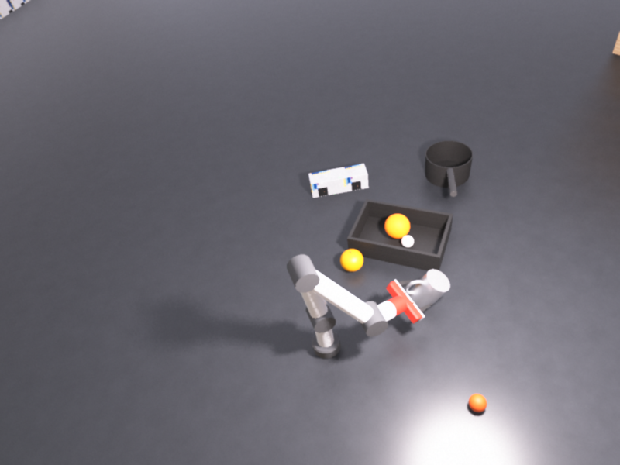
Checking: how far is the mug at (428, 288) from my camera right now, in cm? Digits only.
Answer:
131
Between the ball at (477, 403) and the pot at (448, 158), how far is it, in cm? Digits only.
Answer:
102
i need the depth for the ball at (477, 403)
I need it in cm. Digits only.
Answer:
114
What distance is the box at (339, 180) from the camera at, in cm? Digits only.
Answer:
178
